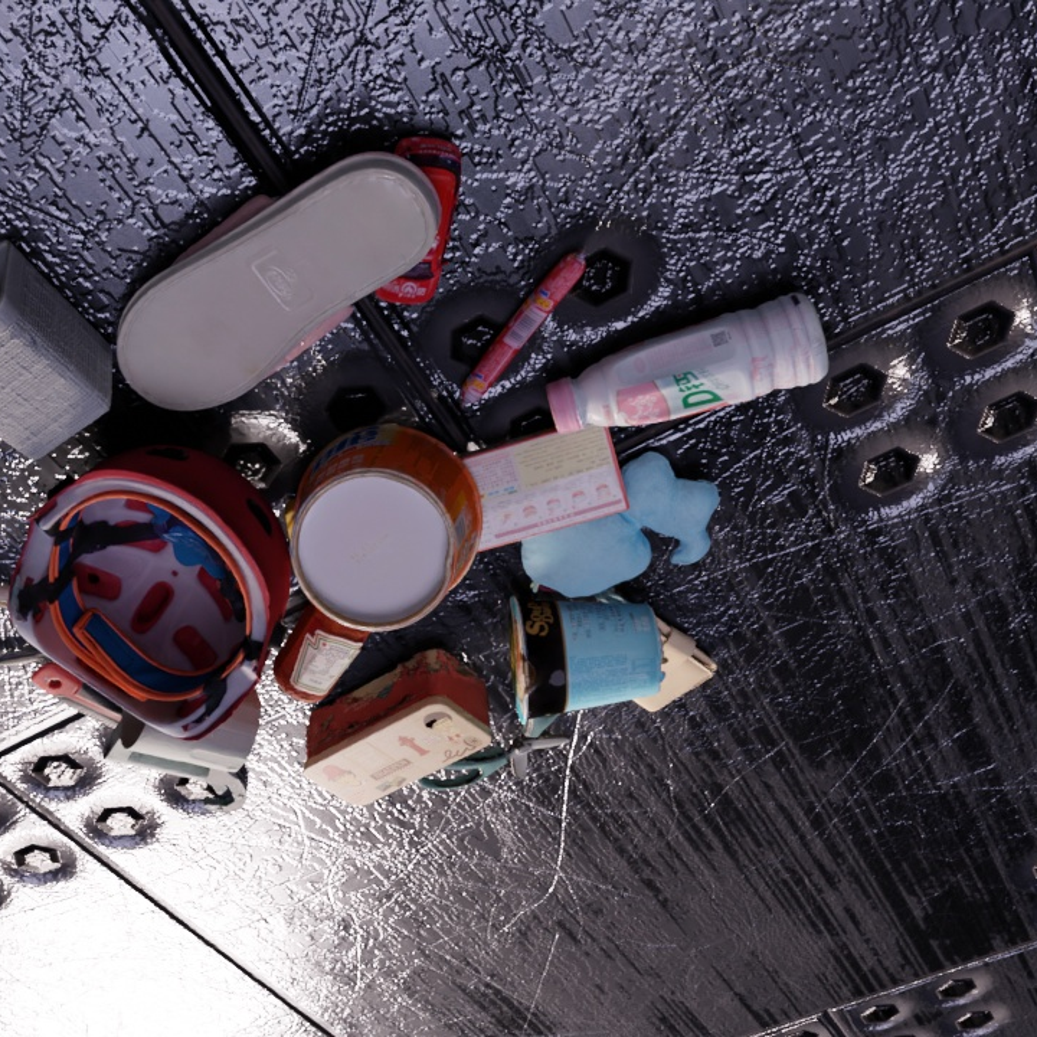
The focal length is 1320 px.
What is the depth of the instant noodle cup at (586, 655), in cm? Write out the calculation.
Edges: (511, 660), (662, 660)
Real size: about 13.0 cm
Apparent size = 662 - 511 = 151 px
Depth = focal length * real size / apparent size = 1320 * 13.0 / 151 = 113.6 cm
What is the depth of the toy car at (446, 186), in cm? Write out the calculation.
Edges: (431, 136), (410, 304)
Real size: about 11.5 cm
Apparent size = sqrt((431 - 410)^2 + (304 - 136)^2) = 169 px
Depth = focal length * real size / apparent size = 1320 * 11.5 / 169 = 89.8 cm
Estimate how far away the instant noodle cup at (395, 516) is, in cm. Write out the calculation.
Edges: (383, 424), (383, 631)
Real size: about 15.6 cm
Apparent size = 631 - 424 = 207 px
Depth = focal length * real size / apparent size = 1320 * 15.6 / 207 = 99.5 cm
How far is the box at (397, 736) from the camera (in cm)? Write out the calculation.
Edges: (303, 774), (484, 682)
Real size: about 18.7 cm
Apparent size = sqrt((484 - 303)^2 + (774 - 682)^2) = 203 px
Depth = focal length * real size / apparent size = 1320 * 18.7 / 203 = 121.6 cm
